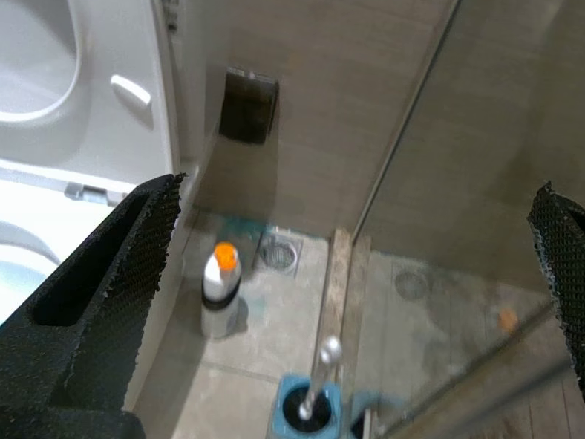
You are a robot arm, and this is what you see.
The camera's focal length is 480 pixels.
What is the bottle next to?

The bottle stands on the floor next to the toilet, near a round drain.

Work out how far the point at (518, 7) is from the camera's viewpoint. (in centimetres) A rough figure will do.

64

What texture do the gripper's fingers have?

The black gripper fingers have a rough, mesh-like texture.

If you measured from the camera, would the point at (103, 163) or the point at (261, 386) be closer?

point at (103, 163)

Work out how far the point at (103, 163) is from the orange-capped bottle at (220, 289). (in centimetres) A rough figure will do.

32

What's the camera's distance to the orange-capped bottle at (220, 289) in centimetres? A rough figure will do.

82

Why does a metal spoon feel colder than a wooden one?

Metal conducts heat away from your hand faster than wood does.

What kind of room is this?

A bathroom with a tiled floor

